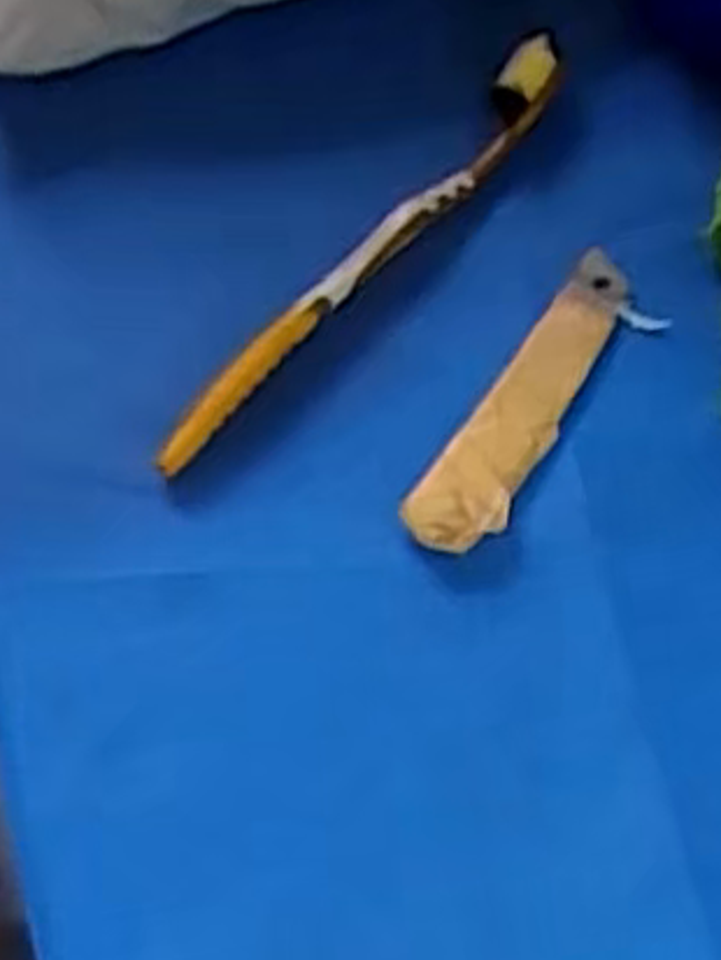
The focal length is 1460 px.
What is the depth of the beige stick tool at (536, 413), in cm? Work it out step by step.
Opposite edges: (629, 286), (420, 546)
Physical size across the view ≈ 9.3 cm
Apparent size = √((629 - 420)² + (546 - 286)²) = 334 px
Distance = focal length · physical size / apparent size = 1460 · 9.3 / 334 = 40.7 cm
